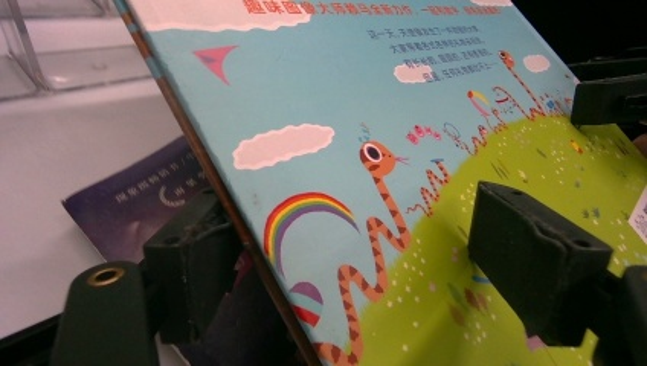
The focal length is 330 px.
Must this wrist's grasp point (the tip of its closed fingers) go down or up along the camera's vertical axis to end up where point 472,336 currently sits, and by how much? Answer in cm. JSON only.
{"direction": "down", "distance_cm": 3.5}

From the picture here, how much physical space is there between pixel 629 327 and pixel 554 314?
0.01 m

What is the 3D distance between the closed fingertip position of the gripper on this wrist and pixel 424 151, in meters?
0.04

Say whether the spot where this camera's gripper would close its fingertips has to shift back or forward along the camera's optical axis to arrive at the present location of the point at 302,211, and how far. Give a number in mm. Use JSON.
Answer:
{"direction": "back", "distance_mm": 31}

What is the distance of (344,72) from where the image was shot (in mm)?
123

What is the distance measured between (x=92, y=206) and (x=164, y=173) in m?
0.04

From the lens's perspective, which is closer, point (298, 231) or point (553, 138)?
point (298, 231)

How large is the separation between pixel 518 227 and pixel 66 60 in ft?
0.91

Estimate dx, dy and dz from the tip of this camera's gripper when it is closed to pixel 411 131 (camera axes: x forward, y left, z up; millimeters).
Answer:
(17, -25, 28)

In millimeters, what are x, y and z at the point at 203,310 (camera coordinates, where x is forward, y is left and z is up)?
(74, 27, -29)

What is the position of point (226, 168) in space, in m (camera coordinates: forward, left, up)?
(0.078, 0.023, 0.003)

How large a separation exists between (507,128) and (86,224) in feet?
0.71

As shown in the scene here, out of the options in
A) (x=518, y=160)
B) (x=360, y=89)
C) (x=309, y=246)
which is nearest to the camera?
(x=309, y=246)

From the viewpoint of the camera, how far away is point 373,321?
79mm

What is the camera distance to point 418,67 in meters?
0.17

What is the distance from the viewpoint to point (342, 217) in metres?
0.09

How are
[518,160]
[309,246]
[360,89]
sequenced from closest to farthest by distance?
1. [309,246]
2. [360,89]
3. [518,160]

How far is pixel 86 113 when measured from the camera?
0.20 meters

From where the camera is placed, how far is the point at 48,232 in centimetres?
14.3

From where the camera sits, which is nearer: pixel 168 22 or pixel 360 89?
pixel 168 22

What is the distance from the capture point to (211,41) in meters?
0.09

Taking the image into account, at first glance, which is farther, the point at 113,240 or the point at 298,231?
the point at 113,240

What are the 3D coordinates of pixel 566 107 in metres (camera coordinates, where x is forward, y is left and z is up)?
(0.232, -0.172, 0.054)

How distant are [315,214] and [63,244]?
127 millimetres

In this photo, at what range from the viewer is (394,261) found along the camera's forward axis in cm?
10.1

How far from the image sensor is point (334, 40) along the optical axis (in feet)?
0.44

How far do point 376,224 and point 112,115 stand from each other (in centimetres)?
20.2
